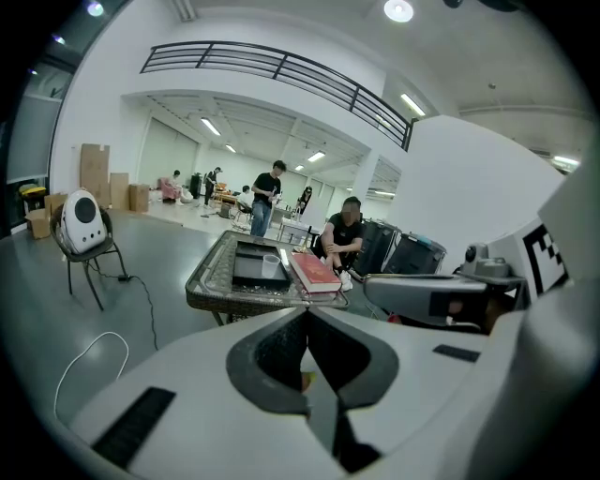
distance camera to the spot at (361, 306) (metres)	1.62
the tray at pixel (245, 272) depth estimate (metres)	0.54
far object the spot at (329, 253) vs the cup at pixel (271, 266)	spot at (329, 253)
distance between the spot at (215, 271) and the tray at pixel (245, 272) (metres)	0.12
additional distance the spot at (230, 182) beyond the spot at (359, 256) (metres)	2.61
